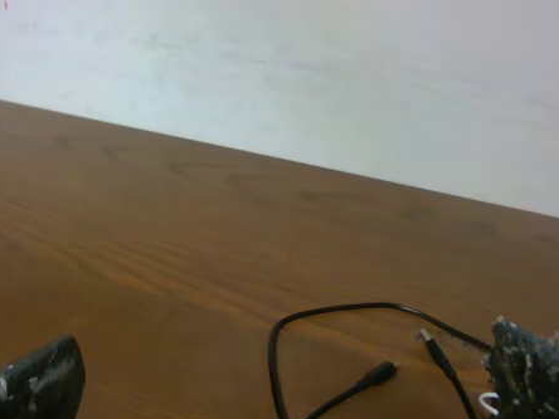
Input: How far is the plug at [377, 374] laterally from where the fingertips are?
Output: right by 7.4 cm
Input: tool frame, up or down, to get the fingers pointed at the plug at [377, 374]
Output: down
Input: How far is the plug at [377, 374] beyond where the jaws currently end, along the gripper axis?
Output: 15.8 cm
